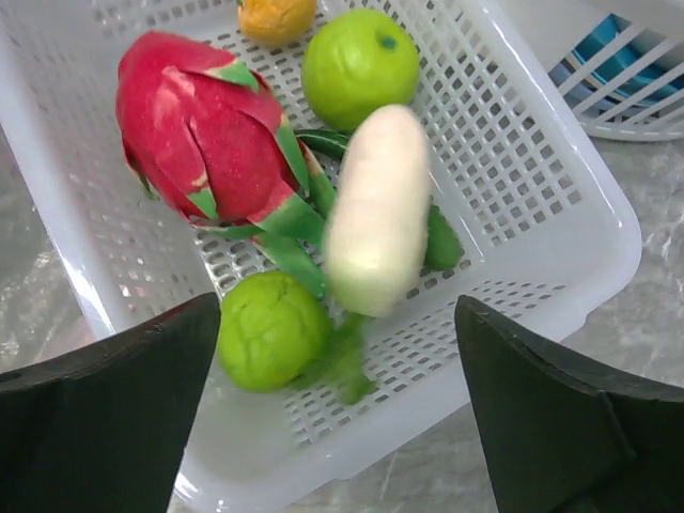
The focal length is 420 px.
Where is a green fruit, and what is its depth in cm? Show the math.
Position in the image: (361, 64)
Edges: (304, 93), (412, 41)
Size in the image = √((412 − 304)² + (93 − 41)²) = 120 px
Real size ≈ 8.1 cm
Distance = focal length × real size ÷ size in the image = 420 × 8.1 ÷ 120 = 28.4 cm
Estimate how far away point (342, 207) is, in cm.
24.4
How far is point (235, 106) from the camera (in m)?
0.22
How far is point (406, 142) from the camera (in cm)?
24.3
